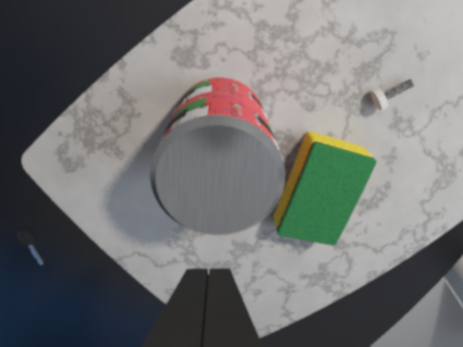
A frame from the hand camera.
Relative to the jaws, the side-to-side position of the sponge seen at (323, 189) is 3.3 inches to the right.
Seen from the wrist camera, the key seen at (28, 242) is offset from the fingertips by 8.5 inches to the left.
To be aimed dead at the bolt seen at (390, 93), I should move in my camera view up.
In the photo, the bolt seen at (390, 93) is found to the right of the gripper.
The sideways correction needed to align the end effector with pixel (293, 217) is 2.4 inches to the right.
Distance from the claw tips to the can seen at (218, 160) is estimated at 2.7 inches.
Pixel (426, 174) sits 10.9 inches from the gripper's fingertips.
